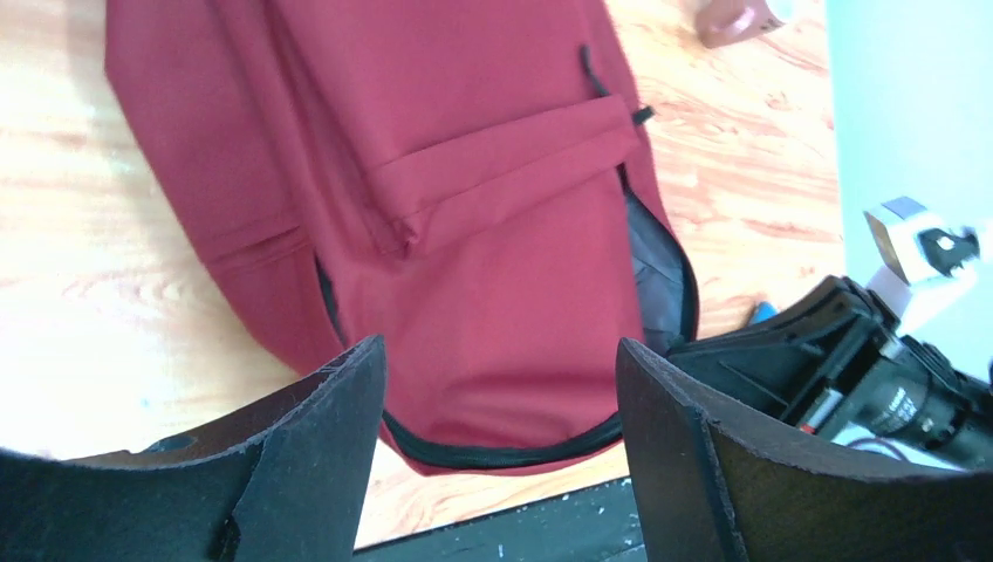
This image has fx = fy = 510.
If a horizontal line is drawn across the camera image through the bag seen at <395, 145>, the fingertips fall below it.
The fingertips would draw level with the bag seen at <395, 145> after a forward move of 13 cm.
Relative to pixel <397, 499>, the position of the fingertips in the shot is higher.
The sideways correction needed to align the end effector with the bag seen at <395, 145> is 5 cm left.
